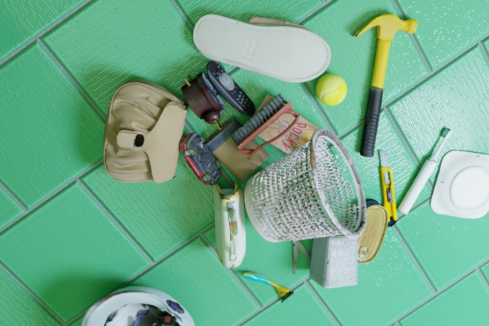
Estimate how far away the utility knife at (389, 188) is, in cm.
114.4
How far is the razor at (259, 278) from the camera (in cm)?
116.1
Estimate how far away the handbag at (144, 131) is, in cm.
96.9
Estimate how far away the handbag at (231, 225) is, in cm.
102.3
